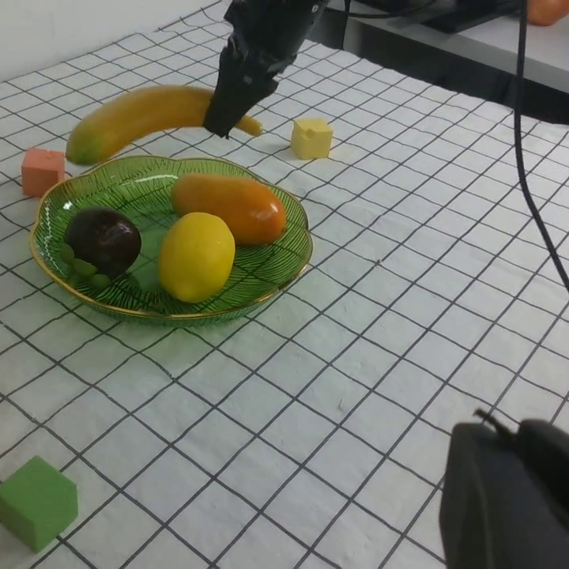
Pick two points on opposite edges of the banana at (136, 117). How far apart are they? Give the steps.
True span ≈ 4.2 cm
Edges: (127, 91), (143, 136)
Span in pixels = √((143 - 127)² + (136 - 91)²) = 48 px
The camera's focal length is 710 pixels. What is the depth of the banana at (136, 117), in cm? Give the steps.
Distance from the camera = focal length · true span / span in pixels = 710 · 4.2 / 48 = 62.1 cm
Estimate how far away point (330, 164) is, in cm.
86.3
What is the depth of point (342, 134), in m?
0.93
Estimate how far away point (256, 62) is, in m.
0.60
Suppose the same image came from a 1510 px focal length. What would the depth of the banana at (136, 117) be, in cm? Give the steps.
Distance from the camera = focal length · true span / span in pixels = 1510 · 4.2 / 48 = 132.1 cm
